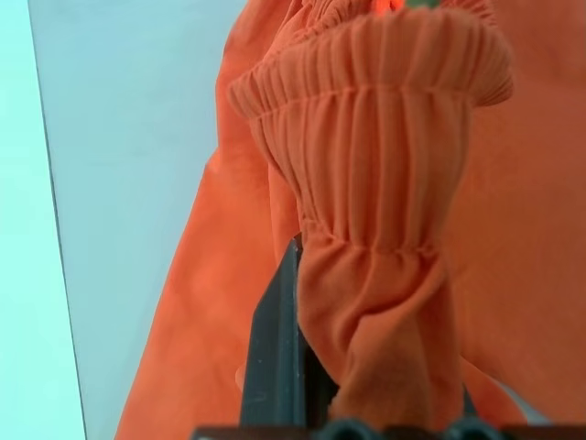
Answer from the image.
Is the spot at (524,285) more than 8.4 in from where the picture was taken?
Nope

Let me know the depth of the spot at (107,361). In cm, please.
19.5 cm

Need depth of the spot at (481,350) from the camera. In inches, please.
5.4 in

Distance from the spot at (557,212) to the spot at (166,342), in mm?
170 mm

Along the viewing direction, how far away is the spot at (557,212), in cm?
14.2 cm

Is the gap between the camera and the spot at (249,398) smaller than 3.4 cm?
Nope

